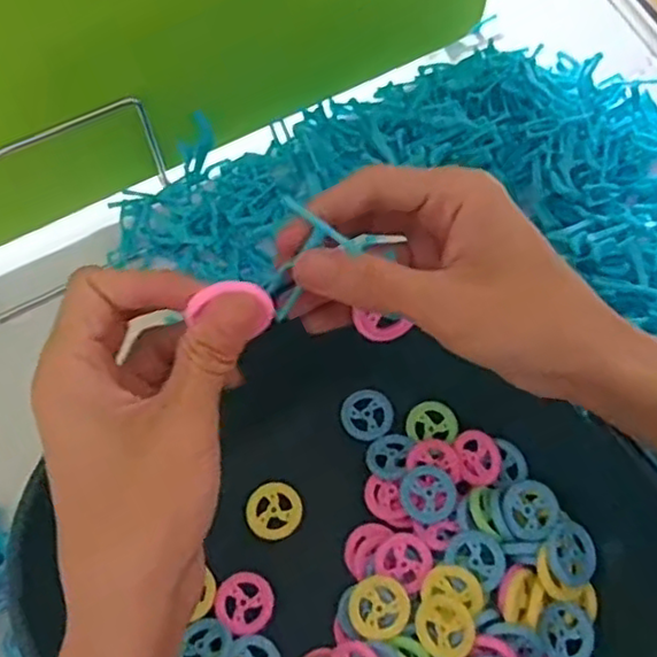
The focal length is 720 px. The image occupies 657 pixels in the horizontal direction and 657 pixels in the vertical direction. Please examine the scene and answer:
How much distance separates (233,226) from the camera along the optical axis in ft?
1.513

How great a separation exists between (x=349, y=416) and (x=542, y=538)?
124 millimetres

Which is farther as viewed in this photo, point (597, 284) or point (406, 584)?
point (597, 284)

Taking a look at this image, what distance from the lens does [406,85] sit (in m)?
0.520

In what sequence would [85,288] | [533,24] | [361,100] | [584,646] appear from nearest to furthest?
1. [85,288]
2. [584,646]
3. [361,100]
4. [533,24]

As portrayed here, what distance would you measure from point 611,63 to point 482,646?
44.1 cm

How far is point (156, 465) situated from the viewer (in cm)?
22.7

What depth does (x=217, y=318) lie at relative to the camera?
24.1 centimetres

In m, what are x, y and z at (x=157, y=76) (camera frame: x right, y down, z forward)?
(-0.118, -0.174, 0.496)

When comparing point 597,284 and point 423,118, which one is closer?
point 597,284

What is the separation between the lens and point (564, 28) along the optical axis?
0.589 m

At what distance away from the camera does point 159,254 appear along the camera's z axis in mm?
462

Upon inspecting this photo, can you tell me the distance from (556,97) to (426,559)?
0.986 feet

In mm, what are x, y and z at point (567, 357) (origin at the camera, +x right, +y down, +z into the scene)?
(84, 10, 251)

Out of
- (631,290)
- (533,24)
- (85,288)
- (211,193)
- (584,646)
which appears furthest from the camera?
(533,24)

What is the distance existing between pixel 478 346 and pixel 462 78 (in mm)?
304

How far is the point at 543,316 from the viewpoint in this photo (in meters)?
0.249

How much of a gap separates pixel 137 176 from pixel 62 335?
295mm

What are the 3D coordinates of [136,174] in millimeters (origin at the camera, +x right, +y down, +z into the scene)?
(-135, -109, 507)

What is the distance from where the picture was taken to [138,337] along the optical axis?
0.285 meters

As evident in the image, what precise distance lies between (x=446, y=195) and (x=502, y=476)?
18.6 centimetres

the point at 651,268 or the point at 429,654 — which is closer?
the point at 429,654

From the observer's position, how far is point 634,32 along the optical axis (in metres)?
0.548
